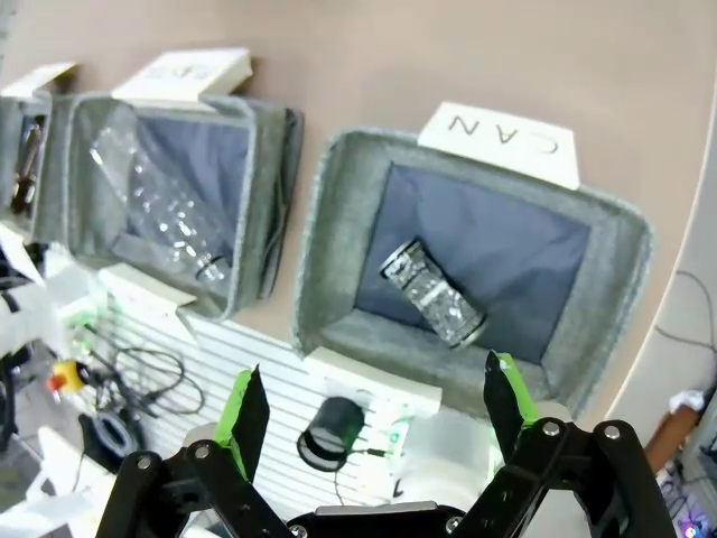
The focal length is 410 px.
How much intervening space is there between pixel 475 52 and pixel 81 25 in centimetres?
56.0

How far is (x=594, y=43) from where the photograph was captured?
289 millimetres

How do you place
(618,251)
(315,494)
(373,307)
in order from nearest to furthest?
(618,251), (373,307), (315,494)

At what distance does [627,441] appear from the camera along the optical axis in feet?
0.273

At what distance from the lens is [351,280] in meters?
0.404

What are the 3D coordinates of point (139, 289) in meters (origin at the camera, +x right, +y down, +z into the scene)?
(-0.225, 0.011, 0.400)

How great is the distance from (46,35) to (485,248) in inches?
29.80

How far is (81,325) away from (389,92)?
0.670 meters

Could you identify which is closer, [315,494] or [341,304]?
[341,304]

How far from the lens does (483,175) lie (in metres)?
0.339

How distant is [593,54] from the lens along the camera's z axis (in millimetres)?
293

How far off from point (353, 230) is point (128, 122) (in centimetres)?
29.4

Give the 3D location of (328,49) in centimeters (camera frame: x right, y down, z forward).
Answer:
(-2.0, -22.3, 35.5)

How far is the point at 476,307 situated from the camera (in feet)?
1.259

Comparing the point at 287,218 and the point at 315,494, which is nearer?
the point at 287,218

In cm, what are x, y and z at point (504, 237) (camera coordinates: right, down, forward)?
(14.4, -4.0, 36.0)

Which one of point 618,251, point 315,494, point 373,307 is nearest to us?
point 618,251

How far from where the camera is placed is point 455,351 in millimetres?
384

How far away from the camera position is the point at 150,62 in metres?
0.416

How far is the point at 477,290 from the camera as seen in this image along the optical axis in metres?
0.382

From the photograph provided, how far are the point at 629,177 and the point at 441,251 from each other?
19.7 centimetres

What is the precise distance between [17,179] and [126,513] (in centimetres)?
66.6

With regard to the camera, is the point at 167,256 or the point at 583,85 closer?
the point at 583,85
